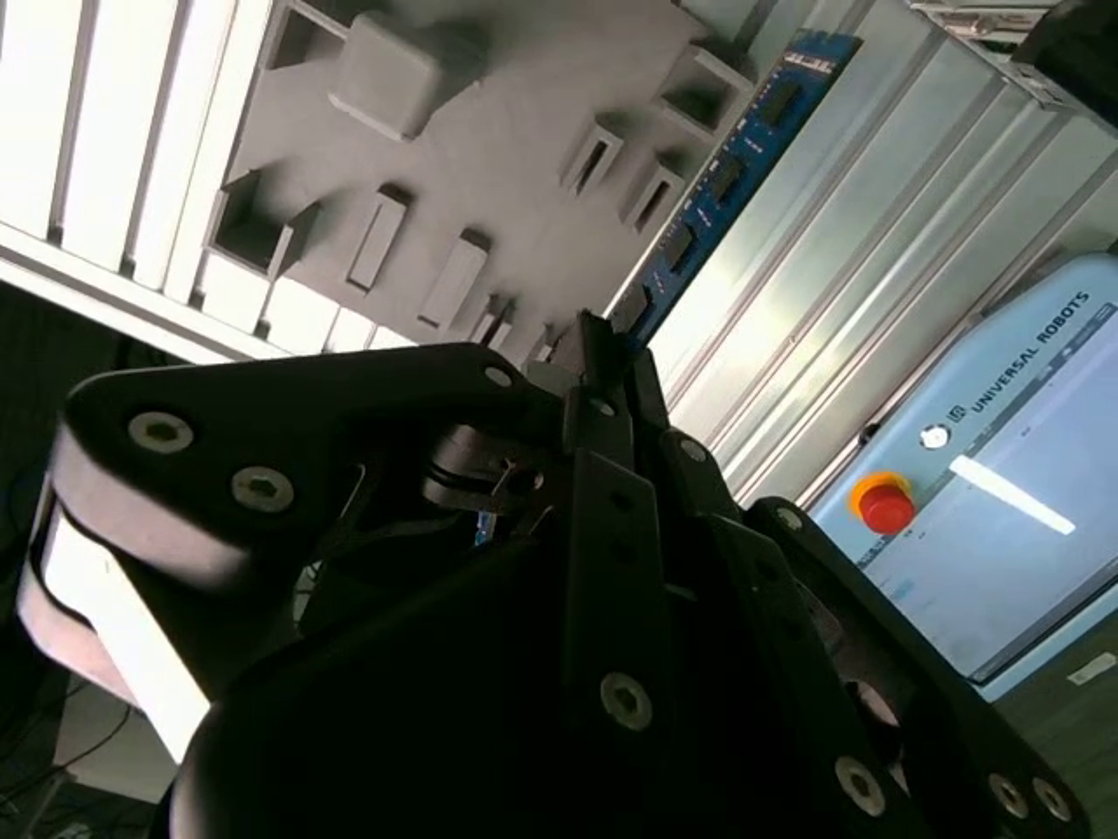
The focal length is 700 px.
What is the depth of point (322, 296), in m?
0.392
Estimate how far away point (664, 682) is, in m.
0.072
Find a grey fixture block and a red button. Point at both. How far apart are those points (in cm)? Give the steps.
Grey fixture block: pixel (467, 257), depth ≈ 36.9 cm
Red button: pixel (886, 511), depth ≈ 40.4 cm
Gap in the image plane ≈ 27.9 cm
Depth gap = 40.4 − 36.9 = 3.5 cm
Straight-line distance = √(gap in the image plane² + depth gap²) = √(27.9² + 3.5²) = 28.1 cm
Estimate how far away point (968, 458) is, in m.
0.409
